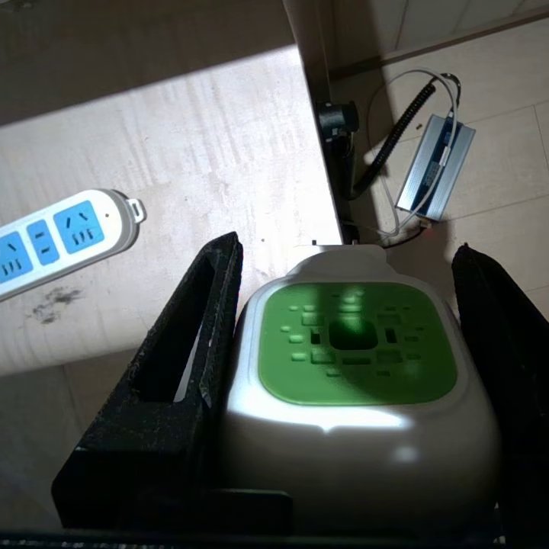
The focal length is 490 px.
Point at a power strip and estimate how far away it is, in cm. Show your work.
Pixel: (82, 229)
Opposite edges: (26, 216), (52, 279)
Size in the image = sqrt((52 - 26)**2 + (279 - 216)**2) = 68 px
Actual size ~ 5.8 cm
Depth = focal length * actual size / size in the image = 490 * 5.8 / 68 = 41.8 cm
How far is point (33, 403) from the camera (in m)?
1.331
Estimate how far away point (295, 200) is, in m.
0.423
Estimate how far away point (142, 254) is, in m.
0.444
